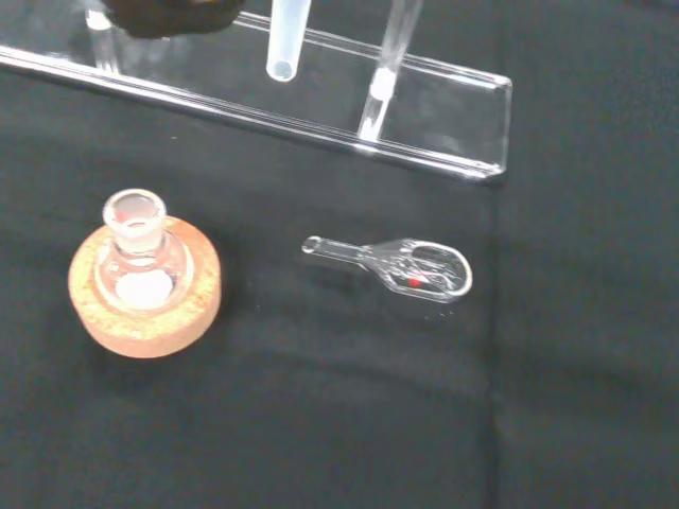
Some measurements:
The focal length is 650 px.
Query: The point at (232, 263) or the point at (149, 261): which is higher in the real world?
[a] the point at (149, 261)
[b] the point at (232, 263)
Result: a
